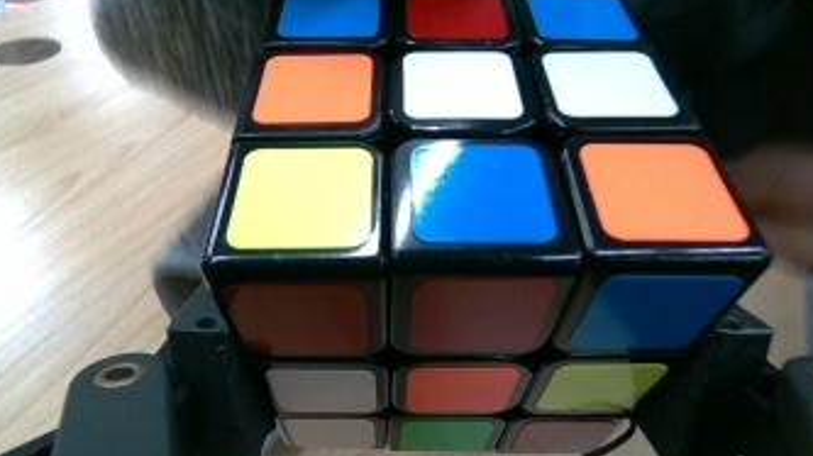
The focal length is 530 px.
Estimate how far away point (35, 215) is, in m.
0.258
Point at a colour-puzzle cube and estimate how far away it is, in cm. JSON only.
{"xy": [484, 252], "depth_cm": 6.1}
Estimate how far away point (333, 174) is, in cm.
6.8
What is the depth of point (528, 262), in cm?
6.1
